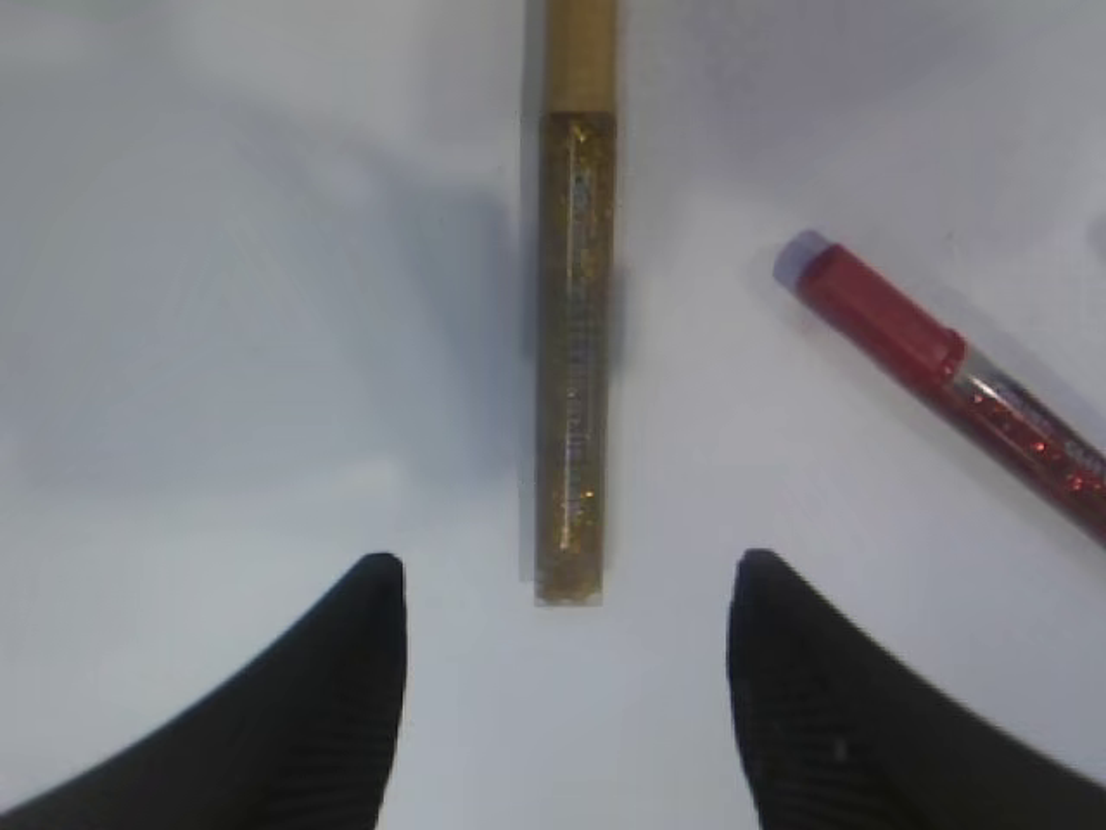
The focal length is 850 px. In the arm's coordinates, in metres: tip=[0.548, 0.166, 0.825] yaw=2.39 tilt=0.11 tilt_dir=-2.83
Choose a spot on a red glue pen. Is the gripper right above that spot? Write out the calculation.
Red glue pen: at (923, 353)
Going straight down, the gripper lands at: (554, 489)
Gap right in the picture ≈ 0.069 m
Gap up in the picture ≈ 0.026 m
Picture right, in the arm's axes = (cos(yaw), sin(yaw)) = (cos(2.39), sin(2.39)) = (-0.731, 0.683)
Picture up, in the arm's axes = (-sin(yaw), cos(yaw)) = (-0.683, -0.731)
Move = gap right * picture right + gap up * picture up = 0.069 * (-0.731, 0.683) + 0.026 * (-0.683, -0.731) = (-0.068, 0.028) m
New position = tip + move = (0.548, 0.166) + (-0.068, 0.028) = (0.480, 0.194) m
Length of the move = sqrt((-0.068)^2 + 0.028^2) = 0.074 m
Lined up (within 0.02 m)? 0.074 >= 0.02, so no
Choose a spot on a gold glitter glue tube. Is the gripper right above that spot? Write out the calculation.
Gold glitter glue tube: at (581, 42)
Going straight down, the gripper lands at: (554, 489)
Gap right in the picture ≈ 0.003 m
Gap up in the picture ≈ 0.080 m
Picture right, in the arm's axes = (cos(yaw), sin(yaw)) = (cos(2.39), sin(2.39)) = (-0.731, 0.683)
Picture up, in the arm's axes = (-sin(yaw), cos(yaw)) = (-0.683, -0.731)
Move = gap right * picture right + gap up * picture up = 0.003 * (-0.731, 0.683) + 0.080 * (-0.683, -0.731) = (-0.057, -0.056) m
New position = tip + move = (0.548, 0.166) + (-0.057, -0.056) = (0.491, 0.110) m
Length of the move = sqrt((-0.057)^2 + (-0.056)^2) = 0.080 m
Lined up (within 0.02 m)? 0.080 >= 0.02, so no
